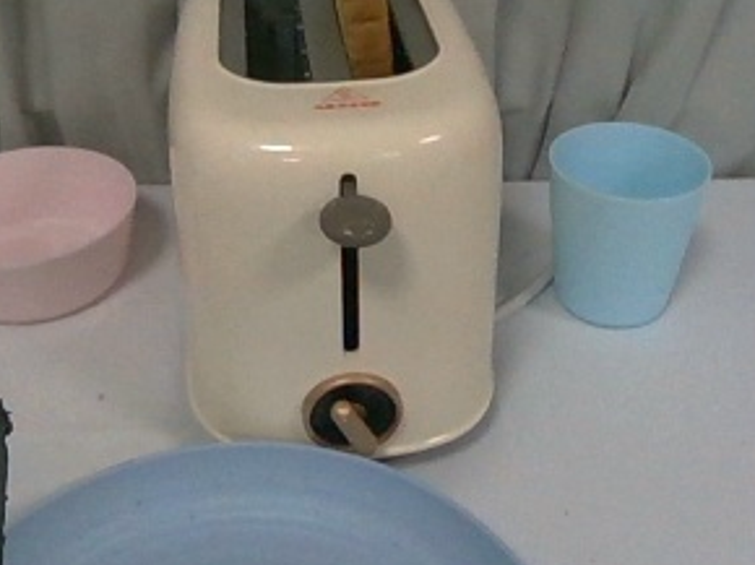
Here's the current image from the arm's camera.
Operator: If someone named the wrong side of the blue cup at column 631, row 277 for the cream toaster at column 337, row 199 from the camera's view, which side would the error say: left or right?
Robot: right
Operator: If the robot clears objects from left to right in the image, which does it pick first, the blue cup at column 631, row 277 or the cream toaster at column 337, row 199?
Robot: the cream toaster
